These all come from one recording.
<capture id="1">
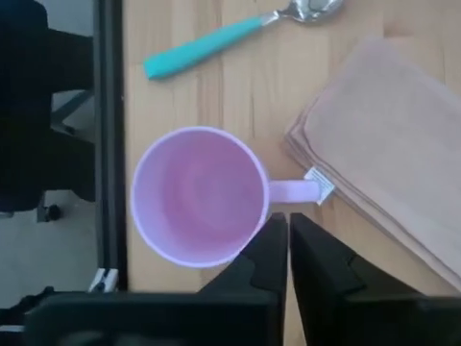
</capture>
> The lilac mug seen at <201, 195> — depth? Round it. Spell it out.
eleven inches
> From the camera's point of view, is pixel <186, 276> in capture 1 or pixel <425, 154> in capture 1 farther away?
pixel <186, 276> in capture 1
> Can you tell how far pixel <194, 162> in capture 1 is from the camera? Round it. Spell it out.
ten inches
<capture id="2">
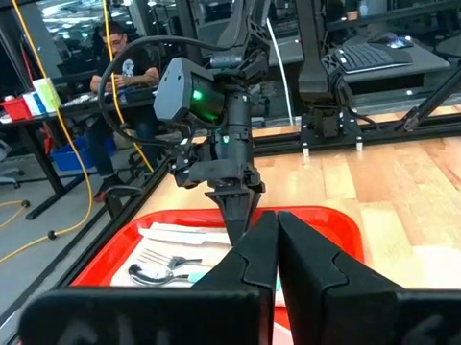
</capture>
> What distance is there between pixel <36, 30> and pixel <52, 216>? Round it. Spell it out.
eighty-six inches
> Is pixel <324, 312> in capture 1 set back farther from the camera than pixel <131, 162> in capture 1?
nope
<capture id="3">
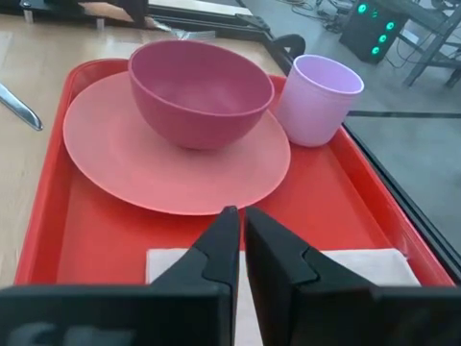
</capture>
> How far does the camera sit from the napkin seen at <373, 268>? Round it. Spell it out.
eleven inches
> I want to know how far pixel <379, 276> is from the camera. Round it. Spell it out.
eleven inches
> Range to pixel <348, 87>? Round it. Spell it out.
fifteen inches
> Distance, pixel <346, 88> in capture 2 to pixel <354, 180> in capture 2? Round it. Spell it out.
eight inches
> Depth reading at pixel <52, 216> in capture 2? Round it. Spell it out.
ninety-four inches
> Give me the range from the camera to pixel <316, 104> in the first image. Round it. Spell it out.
ten inches
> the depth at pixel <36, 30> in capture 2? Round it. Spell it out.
one hundred thirty-two inches
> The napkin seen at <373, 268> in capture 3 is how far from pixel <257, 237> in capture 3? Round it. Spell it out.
ten inches
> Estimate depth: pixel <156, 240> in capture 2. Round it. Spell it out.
eighteen inches
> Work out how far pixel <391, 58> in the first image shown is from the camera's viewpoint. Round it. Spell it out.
ten inches
